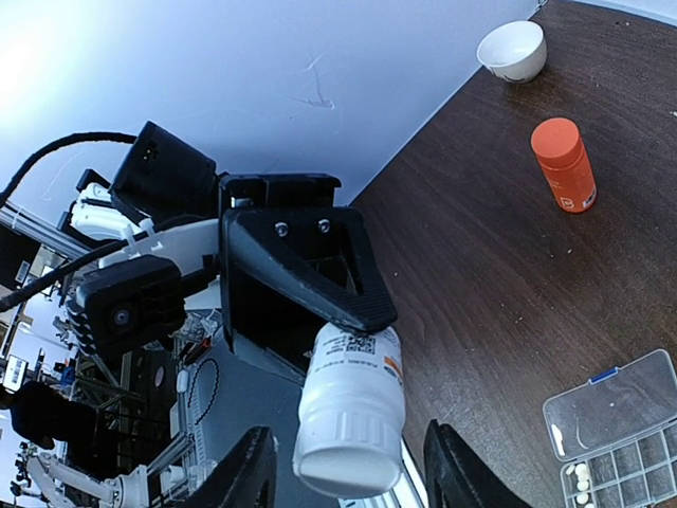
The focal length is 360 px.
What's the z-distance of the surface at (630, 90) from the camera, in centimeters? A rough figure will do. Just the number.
34
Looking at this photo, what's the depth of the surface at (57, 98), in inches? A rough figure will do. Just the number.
17
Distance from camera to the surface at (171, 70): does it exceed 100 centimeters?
no
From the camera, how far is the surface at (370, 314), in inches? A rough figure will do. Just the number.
5
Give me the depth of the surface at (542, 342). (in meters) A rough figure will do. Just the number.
0.33
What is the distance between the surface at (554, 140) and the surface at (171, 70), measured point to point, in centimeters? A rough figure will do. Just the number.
55
